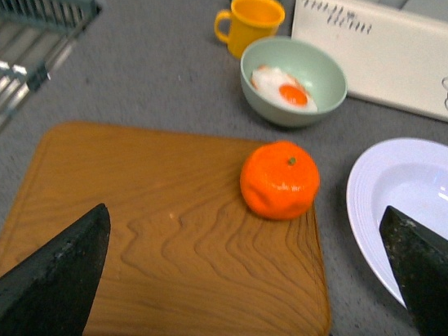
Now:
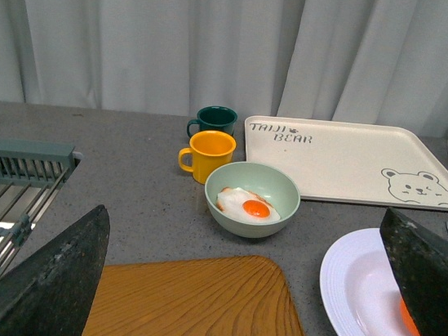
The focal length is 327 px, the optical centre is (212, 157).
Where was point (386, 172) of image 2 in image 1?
[447, 83]
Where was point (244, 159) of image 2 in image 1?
[289, 37]
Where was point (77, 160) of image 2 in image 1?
[100, 9]
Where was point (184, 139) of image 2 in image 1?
[222, 3]
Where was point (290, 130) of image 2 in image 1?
[348, 13]
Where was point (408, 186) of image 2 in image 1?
out of view
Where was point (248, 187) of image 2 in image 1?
[288, 70]
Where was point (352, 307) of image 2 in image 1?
[374, 213]
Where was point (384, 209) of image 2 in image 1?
[433, 122]
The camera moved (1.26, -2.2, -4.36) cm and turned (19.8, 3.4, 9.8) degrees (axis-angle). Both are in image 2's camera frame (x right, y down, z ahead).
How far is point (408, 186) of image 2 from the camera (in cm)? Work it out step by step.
In image 1: out of view, so can't triangulate
Depth ≈ 58.4 cm
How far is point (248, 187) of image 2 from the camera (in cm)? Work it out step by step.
In image 1: (288, 70)
Lens distortion: small
Corrected for the turn = (288, 70) rotated by (-19.8, -3.4, -9.8) degrees = (260, 175)
Parallax in x = 260 - 248 = 12 px
Pixels from centre = 260 - 212 = 48 px
Depth = (focal length · move right - pixels from centre · move ahead) / parallax = (327 · 1.26 - 48 · (-4.36)) / 12 = (412.02 - (-209.28)) / 12 = 621.3 / 12 = 51.8 cm
